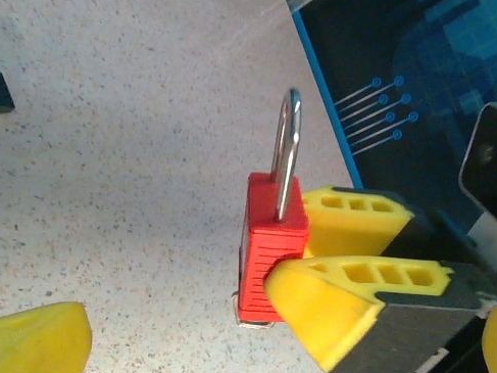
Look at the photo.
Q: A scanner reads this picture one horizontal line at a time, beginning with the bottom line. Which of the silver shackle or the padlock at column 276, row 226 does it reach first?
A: The padlock
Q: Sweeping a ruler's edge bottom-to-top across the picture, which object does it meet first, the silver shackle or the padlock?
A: The padlock
